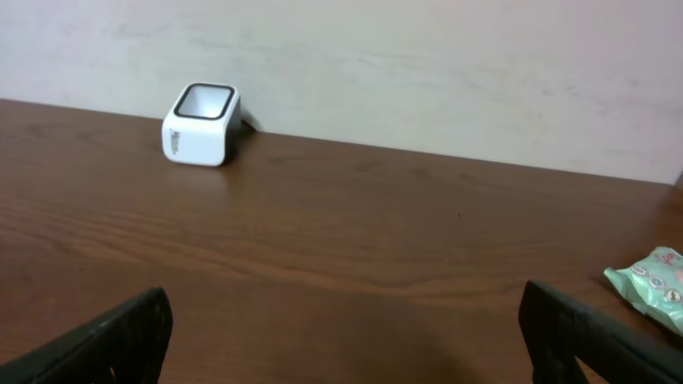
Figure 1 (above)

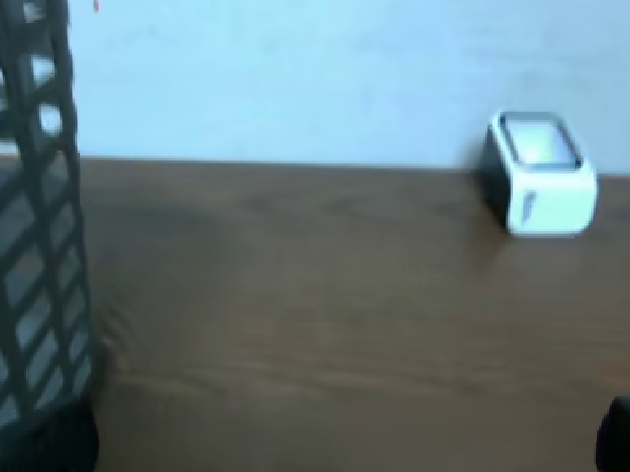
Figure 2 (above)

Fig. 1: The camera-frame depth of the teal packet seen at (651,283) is 12.5 inches.
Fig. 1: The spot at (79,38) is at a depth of 22.6 inches.
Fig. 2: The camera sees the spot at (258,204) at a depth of 21.1 inches.
